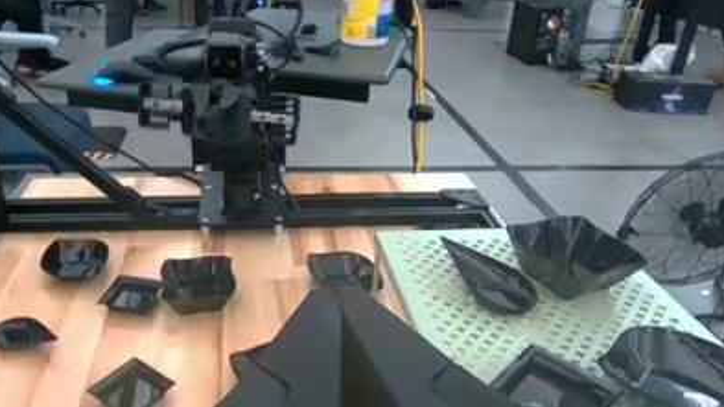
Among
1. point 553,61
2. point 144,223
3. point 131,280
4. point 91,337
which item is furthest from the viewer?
point 553,61

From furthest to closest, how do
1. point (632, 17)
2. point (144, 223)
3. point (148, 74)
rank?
point (632, 17) → point (148, 74) → point (144, 223)

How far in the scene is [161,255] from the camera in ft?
2.55

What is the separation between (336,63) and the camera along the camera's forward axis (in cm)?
117.8

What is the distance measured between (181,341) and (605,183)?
9.371 ft

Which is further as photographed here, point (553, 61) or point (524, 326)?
point (553, 61)

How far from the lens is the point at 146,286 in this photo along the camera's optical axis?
27.33 inches

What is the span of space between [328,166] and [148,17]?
8.111 feet

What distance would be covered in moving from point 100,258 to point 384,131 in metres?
2.88

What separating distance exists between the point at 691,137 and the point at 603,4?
204.2 centimetres

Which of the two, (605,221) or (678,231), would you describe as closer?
(678,231)

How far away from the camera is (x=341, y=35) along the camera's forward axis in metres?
1.31

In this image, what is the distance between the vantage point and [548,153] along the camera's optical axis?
341.7cm

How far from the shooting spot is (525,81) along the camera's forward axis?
4650mm

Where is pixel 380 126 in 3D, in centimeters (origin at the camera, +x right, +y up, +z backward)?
(9.6, 45.7, -361.4)

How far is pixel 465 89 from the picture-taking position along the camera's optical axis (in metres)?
4.38

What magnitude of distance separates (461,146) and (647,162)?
96.8 centimetres

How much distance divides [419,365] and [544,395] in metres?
0.36

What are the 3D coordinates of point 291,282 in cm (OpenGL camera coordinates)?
(-9.0, -10.0, -75.6)

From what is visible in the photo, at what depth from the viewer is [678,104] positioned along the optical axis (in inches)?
161.80

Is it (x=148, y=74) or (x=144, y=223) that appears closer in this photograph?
(x=144, y=223)

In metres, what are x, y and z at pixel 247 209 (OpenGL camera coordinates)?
(-0.167, -0.008, -0.859)

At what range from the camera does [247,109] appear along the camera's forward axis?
2.161 ft
